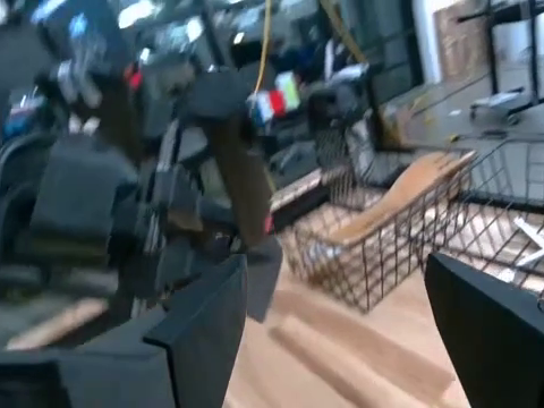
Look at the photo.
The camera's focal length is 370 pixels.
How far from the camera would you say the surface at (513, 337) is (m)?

Roughly 0.064 m from the viewpoint.

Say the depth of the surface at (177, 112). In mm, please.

About 261 mm.

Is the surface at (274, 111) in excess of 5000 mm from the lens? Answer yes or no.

no

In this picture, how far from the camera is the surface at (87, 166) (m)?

The depth is 0.188 m.

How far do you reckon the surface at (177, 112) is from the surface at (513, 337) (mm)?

About 242 mm.

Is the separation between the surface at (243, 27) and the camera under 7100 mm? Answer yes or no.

yes

